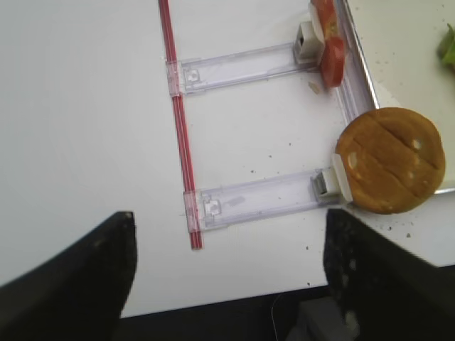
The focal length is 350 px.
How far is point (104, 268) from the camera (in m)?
0.09
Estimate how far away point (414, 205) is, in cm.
26.9
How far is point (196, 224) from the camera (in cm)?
32.6
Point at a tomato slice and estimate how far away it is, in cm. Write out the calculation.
Pixel: (332, 62)
Endpoints: (332, 37), (332, 87)
Apparent size = 87 - 37 = 50 px
Real size ≈ 4.2 cm
Distance = focal length * real size / apparent size = 350 * 4.2 / 50 = 29.4 cm
